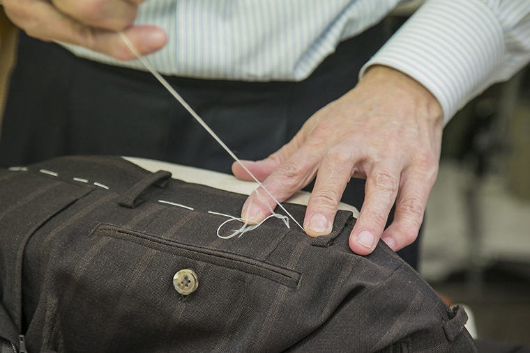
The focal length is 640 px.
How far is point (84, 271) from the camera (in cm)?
40.6
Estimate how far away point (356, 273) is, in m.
0.381
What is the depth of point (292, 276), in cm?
38.6
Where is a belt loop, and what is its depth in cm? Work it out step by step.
Pixel: (141, 187)
Edge pixels: (119, 205), (168, 171)
Size in pixels = sqrt((168 - 119)**2 + (205 - 171)**2) = 60 px
Real size ~ 4.3 cm
Depth = focal length * real size / size in pixels = 640 * 4.3 / 60 = 45.9 cm
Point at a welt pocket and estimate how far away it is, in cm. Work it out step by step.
Pixel: (201, 255)
Edge pixels: (95, 228), (300, 278)
Size in pixels = sqrt((300 - 95)**2 + (278 - 228)**2) = 211 px
Real size ~ 13.3 cm
Depth = focal length * real size / size in pixels = 640 * 13.3 / 211 = 40.3 cm
